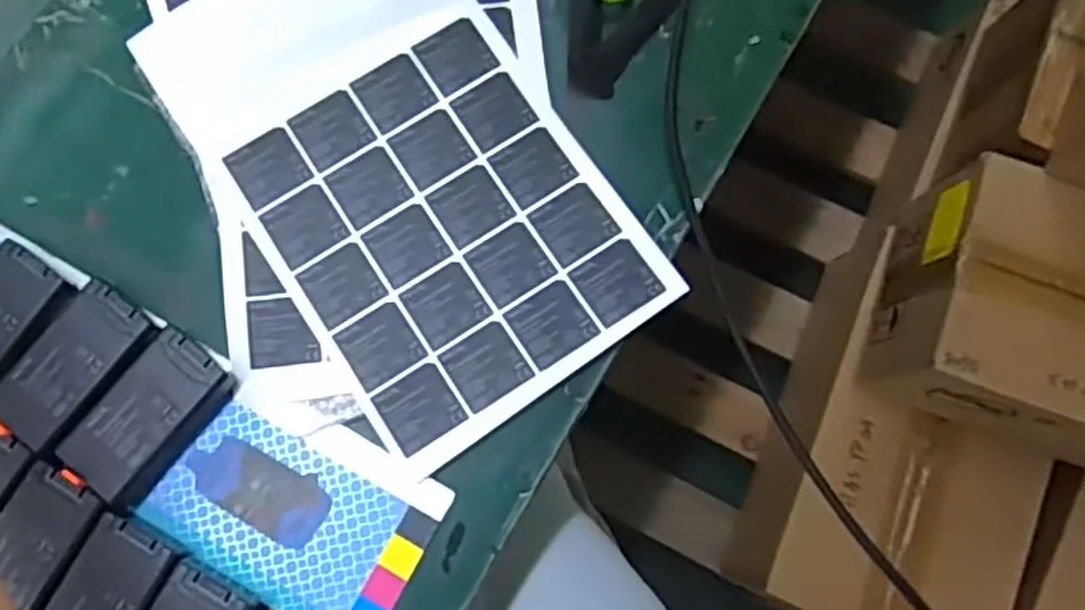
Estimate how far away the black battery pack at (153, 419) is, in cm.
44.4
